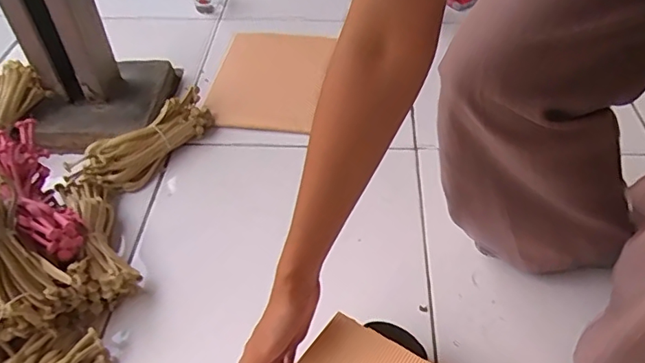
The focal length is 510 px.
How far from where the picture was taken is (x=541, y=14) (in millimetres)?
381

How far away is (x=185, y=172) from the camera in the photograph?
2.534 ft

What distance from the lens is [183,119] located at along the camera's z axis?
0.80 meters

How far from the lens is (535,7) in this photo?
0.38 meters

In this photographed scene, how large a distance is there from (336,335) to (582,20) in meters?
0.34

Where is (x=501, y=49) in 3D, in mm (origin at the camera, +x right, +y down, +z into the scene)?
(141, -104, 391)

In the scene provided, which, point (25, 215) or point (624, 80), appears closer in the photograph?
point (624, 80)

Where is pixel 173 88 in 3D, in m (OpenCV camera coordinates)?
(-0.254, -0.159, 0.884)

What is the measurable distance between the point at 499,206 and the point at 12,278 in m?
0.52

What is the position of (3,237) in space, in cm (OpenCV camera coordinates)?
(-34.1, 6.0, 56.2)

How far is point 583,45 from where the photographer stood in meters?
0.39

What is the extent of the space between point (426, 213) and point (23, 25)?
612mm

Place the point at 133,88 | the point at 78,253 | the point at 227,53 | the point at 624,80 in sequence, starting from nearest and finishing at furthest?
the point at 624,80 < the point at 78,253 < the point at 133,88 < the point at 227,53

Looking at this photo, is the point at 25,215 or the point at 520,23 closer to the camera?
the point at 520,23

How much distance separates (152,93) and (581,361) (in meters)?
0.75

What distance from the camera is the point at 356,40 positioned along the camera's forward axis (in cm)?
33.5

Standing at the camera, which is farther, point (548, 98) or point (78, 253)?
point (78, 253)

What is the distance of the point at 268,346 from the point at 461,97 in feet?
0.87

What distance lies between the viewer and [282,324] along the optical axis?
0.43 metres

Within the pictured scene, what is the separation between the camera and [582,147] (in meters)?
0.46

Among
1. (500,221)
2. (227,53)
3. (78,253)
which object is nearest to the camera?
(500,221)

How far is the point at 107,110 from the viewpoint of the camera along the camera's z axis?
0.82 metres

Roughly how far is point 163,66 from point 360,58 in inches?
25.93
